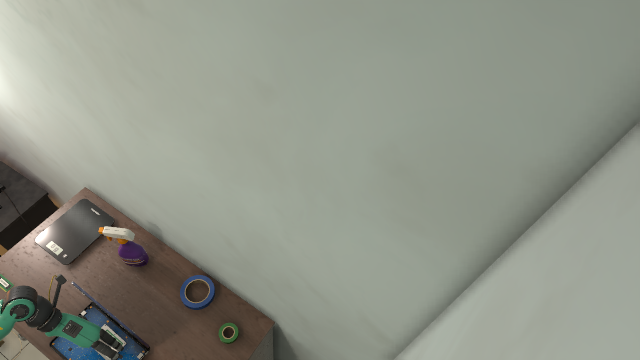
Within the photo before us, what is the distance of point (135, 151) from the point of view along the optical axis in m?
1.07

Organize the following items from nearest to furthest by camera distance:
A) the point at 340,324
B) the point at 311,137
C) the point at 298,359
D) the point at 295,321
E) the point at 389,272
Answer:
the point at 311,137 → the point at 389,272 → the point at 340,324 → the point at 295,321 → the point at 298,359

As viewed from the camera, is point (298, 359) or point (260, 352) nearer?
point (260, 352)

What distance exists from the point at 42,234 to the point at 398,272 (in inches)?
53.61

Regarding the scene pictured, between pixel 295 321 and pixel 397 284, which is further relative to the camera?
pixel 295 321

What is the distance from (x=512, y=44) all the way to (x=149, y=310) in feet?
4.61

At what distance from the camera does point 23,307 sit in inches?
42.98

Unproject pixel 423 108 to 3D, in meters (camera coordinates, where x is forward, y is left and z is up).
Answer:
(0.456, -0.108, 0.074)

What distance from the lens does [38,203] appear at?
222.1cm

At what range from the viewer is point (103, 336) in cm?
122.6

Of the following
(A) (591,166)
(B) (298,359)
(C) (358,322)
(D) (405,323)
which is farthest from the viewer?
(B) (298,359)

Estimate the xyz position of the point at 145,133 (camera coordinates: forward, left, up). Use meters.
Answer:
(0.949, 0.378, 0.101)

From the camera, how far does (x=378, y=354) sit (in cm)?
109.3

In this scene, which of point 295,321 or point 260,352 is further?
point 260,352

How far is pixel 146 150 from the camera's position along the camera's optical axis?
1020mm

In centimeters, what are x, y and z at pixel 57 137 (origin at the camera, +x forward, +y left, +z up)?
(140.9, 84.4, 13.7)

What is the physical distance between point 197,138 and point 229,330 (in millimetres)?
832

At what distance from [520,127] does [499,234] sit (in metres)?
0.17

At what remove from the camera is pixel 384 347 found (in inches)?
40.64

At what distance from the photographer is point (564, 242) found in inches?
13.69

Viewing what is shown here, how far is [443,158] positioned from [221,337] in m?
1.14

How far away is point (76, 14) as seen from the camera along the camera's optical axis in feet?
2.46

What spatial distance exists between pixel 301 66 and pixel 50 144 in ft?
4.50
